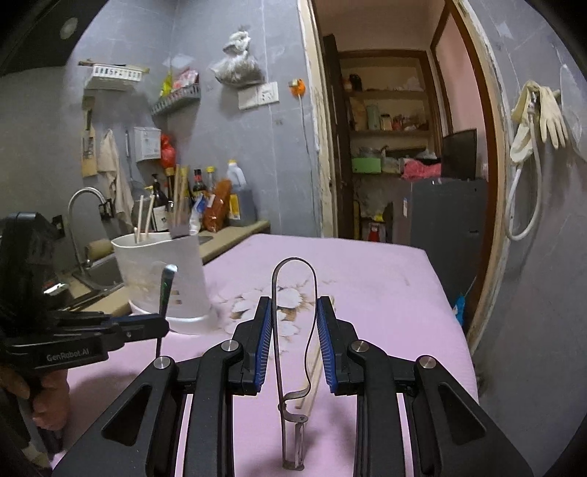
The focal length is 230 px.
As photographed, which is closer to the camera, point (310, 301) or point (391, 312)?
point (391, 312)

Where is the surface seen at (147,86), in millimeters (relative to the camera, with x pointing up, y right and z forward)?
(773, -701, 727)

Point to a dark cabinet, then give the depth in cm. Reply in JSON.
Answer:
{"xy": [444, 208], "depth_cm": 93.9}

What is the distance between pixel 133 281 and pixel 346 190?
1.426 meters

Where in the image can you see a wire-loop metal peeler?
(293, 294)

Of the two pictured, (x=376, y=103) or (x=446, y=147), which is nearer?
(x=446, y=147)

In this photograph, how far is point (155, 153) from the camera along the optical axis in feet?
2.669

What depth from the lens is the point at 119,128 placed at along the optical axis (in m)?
0.658

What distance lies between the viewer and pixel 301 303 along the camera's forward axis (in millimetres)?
323

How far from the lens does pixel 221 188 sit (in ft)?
2.585

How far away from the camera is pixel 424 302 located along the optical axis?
27.7 centimetres

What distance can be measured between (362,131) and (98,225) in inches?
77.46

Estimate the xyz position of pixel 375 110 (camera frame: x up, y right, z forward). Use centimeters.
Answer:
(119.1, 75.2, 164.7)

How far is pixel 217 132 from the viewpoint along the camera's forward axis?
0.836m

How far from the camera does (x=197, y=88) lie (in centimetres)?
77.4

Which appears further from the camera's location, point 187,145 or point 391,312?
point 187,145

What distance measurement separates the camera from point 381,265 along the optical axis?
1.352 ft

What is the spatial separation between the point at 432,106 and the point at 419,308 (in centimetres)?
195.9

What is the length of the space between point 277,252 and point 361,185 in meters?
1.655
